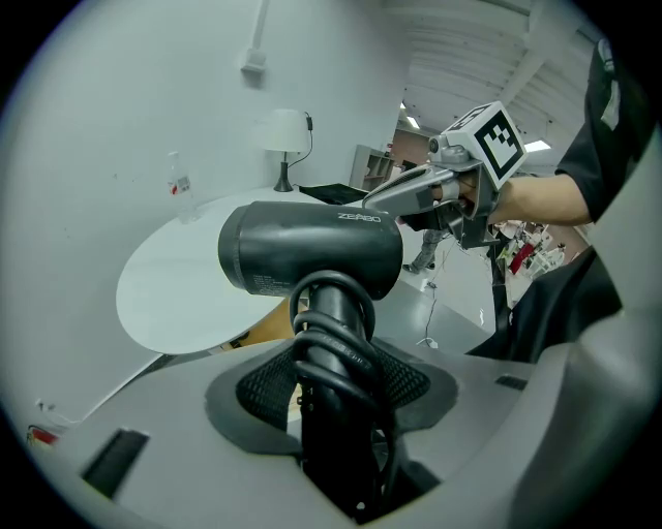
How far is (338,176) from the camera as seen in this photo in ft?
3.89

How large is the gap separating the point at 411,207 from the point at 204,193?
73.8cm

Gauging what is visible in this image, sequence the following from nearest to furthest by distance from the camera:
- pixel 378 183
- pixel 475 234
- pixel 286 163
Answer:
1. pixel 475 234
2. pixel 286 163
3. pixel 378 183

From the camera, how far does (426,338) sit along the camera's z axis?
99.3cm

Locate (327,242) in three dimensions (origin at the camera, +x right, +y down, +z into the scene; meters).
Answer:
(-0.003, -0.015, 0.105)

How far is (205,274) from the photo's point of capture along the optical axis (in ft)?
0.93

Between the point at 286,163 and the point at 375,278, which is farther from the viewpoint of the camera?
the point at 286,163

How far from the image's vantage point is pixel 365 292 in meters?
0.10

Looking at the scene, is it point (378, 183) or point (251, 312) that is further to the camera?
point (378, 183)

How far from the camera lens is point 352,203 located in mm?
707

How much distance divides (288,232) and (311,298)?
48mm

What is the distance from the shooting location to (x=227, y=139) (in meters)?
0.46

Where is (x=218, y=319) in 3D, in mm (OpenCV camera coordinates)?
(-190, 93, 223)

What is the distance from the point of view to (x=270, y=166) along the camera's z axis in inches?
27.08

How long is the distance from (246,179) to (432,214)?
2.525 ft

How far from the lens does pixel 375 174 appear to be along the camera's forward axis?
1.50 meters

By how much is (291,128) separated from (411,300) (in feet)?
4.74

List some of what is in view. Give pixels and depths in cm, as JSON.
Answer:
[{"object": "handle", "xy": [336, 352], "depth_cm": 8.3}]
